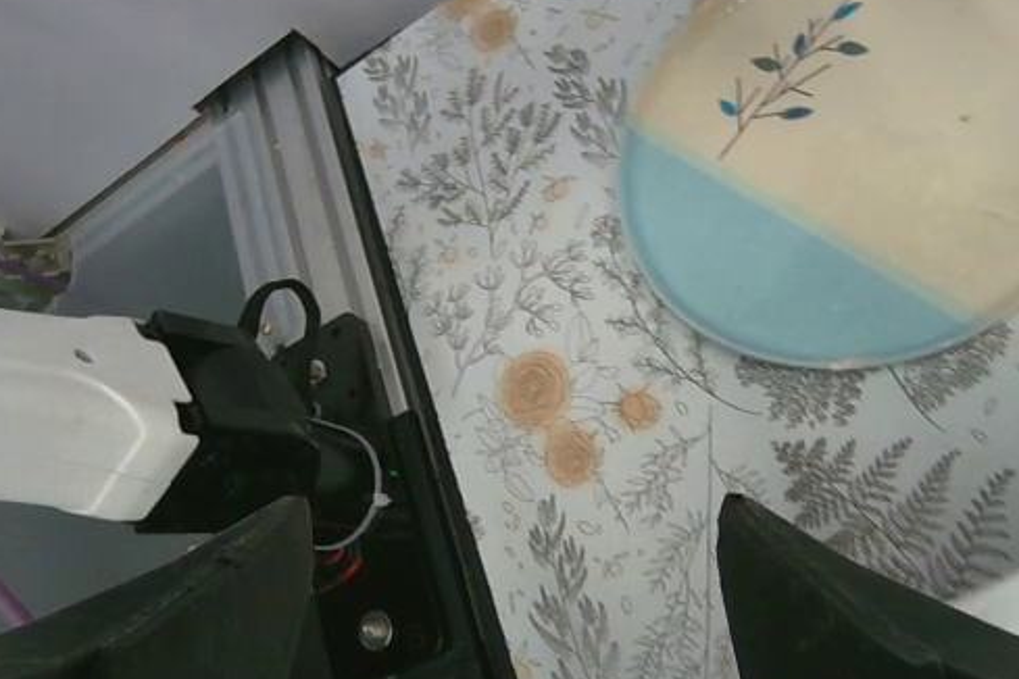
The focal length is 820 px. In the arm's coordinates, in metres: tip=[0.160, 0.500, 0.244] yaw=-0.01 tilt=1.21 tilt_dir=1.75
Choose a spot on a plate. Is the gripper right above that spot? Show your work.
Plate: at (880, 140)
Spot straight below the gripper: (757, 597)
Gap right in the picture ≈ 0.070 m
Gap up in the picture ≈ 0.194 m
Picture right, in the arm's axes = (cos(yaw), sin(yaw)) = (cos(-0.01), sin(-0.01)) = (1.000, -0.010)
Picture up, in the arm's axes = (-sin(yaw), cos(yaw)) = (0.010, 1.000)
Move = gap right · picture right + gap up · picture up = 0.070 · (1.000, -0.010) + 0.194 · (0.010, 1.000) = (0.072, 0.193) m
New position = tip + move = (0.160, 0.500) + (0.072, 0.193) = (0.232, 0.693) m
Distance to move = √(0.072² + 0.193²) = 0.206 m
Lined up (within 0.02 m)? 0.206 ≥ 0.02, so no
